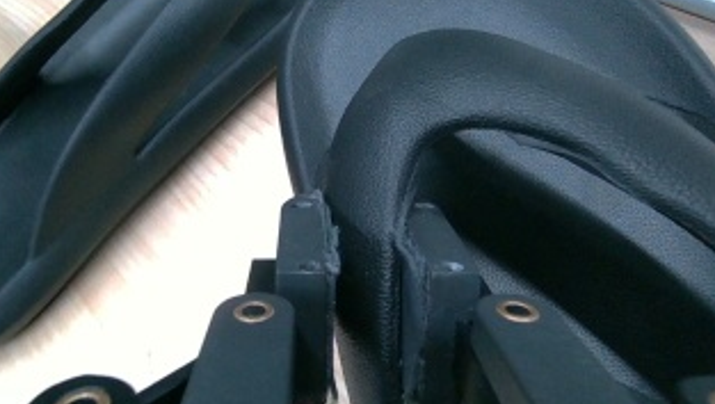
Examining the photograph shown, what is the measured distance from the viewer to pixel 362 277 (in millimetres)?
87

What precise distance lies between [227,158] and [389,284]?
154 millimetres

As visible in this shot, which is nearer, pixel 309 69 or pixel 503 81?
pixel 503 81

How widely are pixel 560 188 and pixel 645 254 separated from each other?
0.065 feet

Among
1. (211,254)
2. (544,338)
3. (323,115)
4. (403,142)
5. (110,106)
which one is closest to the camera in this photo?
(544,338)

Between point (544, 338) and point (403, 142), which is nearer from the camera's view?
point (544, 338)

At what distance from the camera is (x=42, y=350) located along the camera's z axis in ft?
0.660

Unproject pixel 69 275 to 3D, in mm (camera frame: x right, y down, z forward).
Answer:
(-123, 31, 201)

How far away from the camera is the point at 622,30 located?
14.7 cm

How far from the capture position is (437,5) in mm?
156

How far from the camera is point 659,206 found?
98mm

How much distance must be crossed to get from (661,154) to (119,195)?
0.187 meters

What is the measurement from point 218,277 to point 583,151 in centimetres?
14.4

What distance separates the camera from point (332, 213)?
3.78 inches

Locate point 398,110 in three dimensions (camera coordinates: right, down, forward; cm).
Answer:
(0.8, -1.8, 9.8)

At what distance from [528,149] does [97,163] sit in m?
0.158

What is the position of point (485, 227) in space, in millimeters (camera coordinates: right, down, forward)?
(30, 6, 120)

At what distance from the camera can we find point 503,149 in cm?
10.8

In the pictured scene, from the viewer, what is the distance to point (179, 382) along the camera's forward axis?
0.211 ft

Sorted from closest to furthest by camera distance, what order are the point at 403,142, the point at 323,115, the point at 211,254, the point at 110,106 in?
the point at 403,142
the point at 323,115
the point at 110,106
the point at 211,254

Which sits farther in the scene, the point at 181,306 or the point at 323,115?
the point at 181,306

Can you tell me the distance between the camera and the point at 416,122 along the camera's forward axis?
0.318 ft
